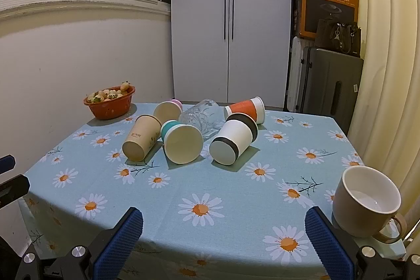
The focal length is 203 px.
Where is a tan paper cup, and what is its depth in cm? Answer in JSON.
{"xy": [140, 140], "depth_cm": 36.7}
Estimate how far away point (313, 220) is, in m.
0.101
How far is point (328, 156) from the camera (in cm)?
40.7
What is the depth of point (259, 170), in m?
0.367
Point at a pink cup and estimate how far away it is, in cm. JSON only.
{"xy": [168, 110], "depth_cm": 48.0}
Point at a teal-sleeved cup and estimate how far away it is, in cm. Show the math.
Location: (180, 142)
Edges: (173, 162), (186, 124)
Apparent size = √((186 - 173)² + (162 - 124)²) = 40 px
True size ≈ 7.4 cm
Distance = focal length · true size / apparent size = 203 · 7.4 / 40 = 37.6 cm
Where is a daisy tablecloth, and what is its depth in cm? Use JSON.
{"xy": [225, 185], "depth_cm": 33.4}
